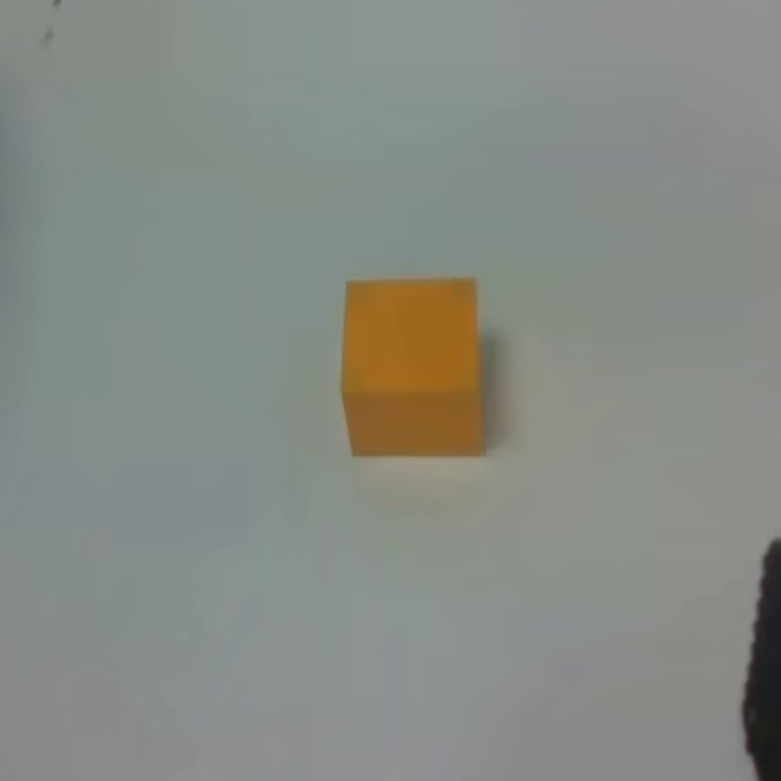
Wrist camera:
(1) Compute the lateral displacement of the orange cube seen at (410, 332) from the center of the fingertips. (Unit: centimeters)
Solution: Right 5.3 cm.
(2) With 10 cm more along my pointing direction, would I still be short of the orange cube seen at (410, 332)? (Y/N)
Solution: Y.
